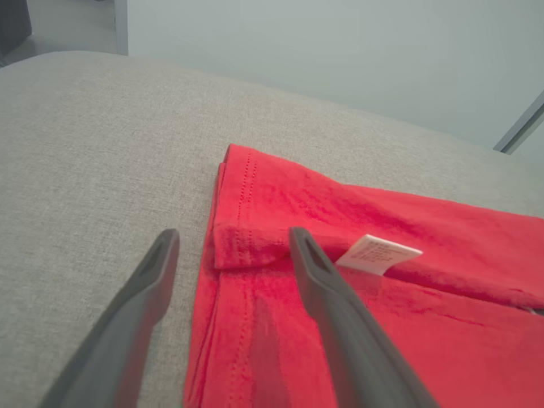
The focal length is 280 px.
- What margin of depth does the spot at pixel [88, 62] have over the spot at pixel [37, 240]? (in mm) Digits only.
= 168
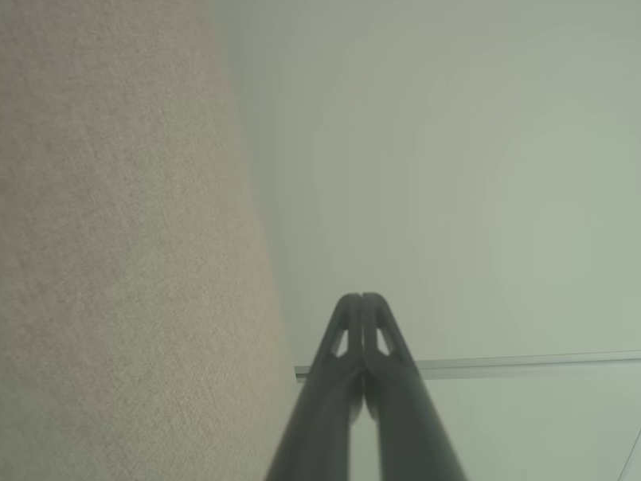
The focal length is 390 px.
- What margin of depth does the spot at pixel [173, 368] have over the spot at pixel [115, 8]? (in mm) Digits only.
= 35
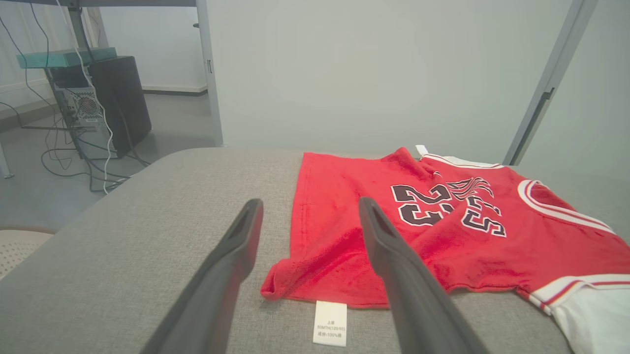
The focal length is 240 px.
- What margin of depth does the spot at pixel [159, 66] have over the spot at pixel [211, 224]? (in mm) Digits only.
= 1685
